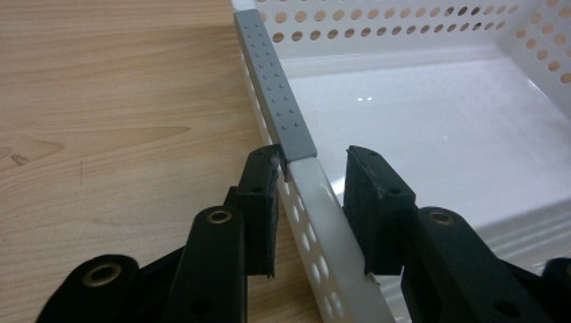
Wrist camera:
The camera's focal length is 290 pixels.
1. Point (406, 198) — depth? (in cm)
around 7.4 cm
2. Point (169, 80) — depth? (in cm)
around 20.9 cm
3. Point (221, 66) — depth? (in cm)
around 22.4 cm
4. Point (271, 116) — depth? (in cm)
around 9.0 cm
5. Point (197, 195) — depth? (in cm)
around 16.8 cm
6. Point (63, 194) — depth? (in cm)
around 15.7 cm
